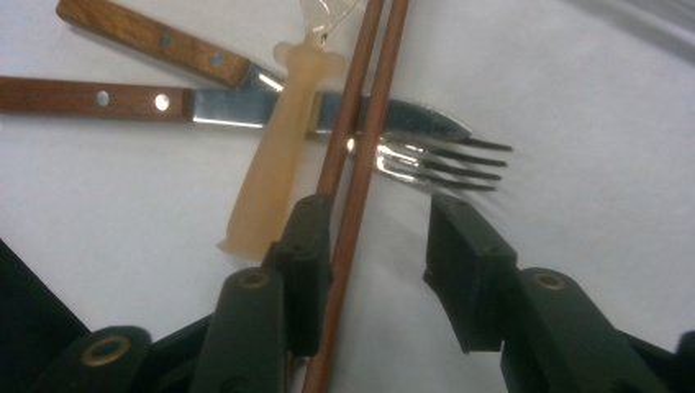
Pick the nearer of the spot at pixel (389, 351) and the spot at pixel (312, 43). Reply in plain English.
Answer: Checking the spot at pixel (389, 351) against the spot at pixel (312, 43), the one with less depth is the spot at pixel (389, 351).
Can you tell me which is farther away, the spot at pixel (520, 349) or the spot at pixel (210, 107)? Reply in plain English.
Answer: As for the spot at pixel (520, 349) and the spot at pixel (210, 107), the farther away is the spot at pixel (210, 107).
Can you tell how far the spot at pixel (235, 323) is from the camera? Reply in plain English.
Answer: The depth of the spot at pixel (235, 323) is 2.2 inches.
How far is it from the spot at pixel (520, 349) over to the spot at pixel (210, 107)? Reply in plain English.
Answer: The distance of the spot at pixel (520, 349) from the spot at pixel (210, 107) is about 5.2 inches.
